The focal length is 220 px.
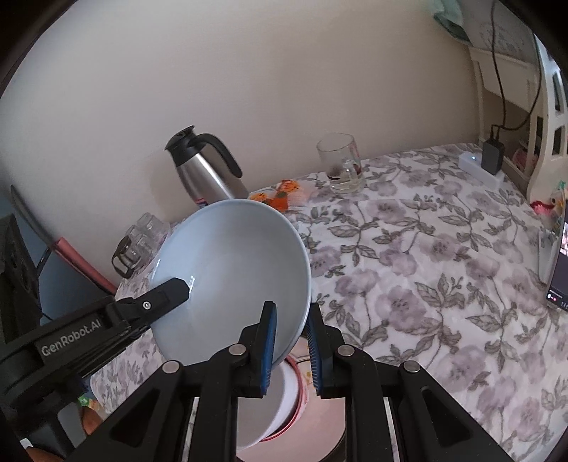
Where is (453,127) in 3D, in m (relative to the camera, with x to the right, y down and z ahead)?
(0.455, -0.340, 0.397)

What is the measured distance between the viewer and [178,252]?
5.90 inches

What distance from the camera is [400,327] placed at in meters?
0.252

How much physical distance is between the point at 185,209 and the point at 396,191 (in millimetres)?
679

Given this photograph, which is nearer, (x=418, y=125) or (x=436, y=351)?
(x=436, y=351)

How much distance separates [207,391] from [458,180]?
520mm

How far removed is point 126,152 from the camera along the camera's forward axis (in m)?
0.539

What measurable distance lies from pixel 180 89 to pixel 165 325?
58.3 cm

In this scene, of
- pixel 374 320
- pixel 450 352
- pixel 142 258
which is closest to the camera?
pixel 450 352

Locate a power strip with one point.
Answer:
(479, 171)

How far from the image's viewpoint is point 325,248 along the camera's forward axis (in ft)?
1.276

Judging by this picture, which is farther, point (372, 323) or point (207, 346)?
point (372, 323)

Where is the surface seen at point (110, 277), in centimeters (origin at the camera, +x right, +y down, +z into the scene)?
(-134.9, 20.5, 124.3)

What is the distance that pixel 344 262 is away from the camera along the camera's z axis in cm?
35.5

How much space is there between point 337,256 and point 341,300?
0.084 metres

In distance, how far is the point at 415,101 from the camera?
0.382m

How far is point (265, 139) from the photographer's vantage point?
52.1 cm

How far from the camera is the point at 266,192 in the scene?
1.694ft
